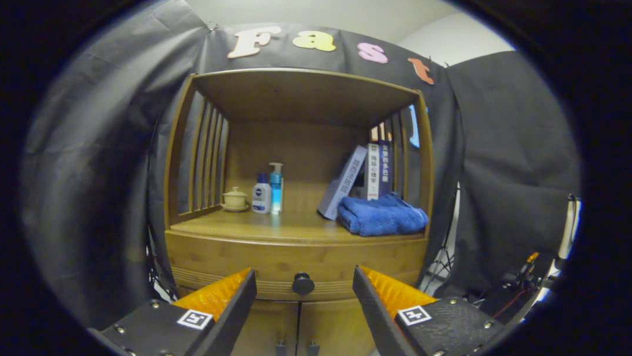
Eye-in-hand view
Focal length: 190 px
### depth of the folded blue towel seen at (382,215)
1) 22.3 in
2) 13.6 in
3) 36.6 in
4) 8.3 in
2

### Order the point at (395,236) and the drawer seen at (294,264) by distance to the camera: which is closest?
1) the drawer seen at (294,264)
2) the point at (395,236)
1

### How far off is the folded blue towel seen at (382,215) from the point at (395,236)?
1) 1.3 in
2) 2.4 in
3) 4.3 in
2

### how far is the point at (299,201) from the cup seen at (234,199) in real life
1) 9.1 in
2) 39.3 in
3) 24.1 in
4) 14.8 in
1

